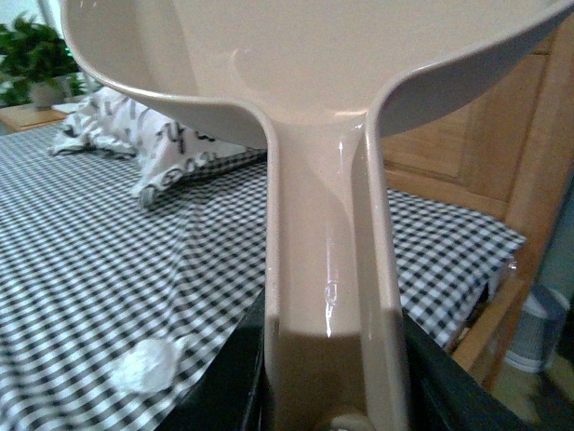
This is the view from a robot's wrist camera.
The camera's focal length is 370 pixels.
Q: depth from camera for the surface at (292, 171)
Give it in inches. Leave out the unit.
A: 4.2
Q: I'd like the distance from the camera to the trash at (146, 366). Give it in inches. Leave out the unit.
A: 15.0
Q: Does the checked bedsheet at (105, 254) appear closer to the camera than the surface at (68, 315) in this picture?
A: nope
Q: Find the depth of the surface at (244, 330). Give it in inches. Leave out the unit.
A: 3.1
Q: Give me the direct distance from the trash at (146, 366) to the checked bedsheet at (105, 254). Give it in inches. Leave out the unit.
A: 10.6
Q: The surface at (315, 259) is how far from the camera in inches? Leave out the unit.
A: 3.8
